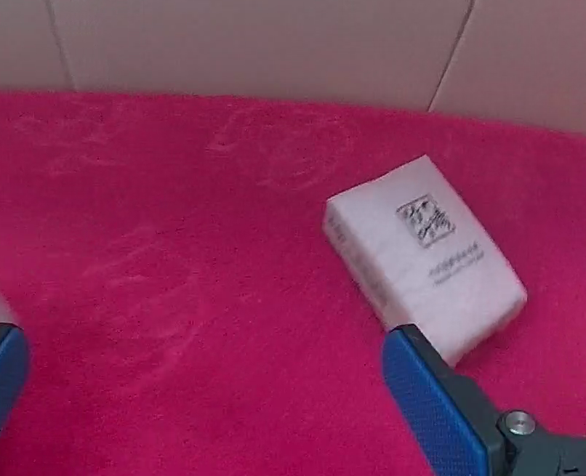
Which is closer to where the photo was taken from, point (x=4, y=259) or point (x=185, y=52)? Point (x=4, y=259)
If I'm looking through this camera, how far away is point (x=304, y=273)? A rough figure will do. 17 cm
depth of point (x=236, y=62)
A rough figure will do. 20 cm
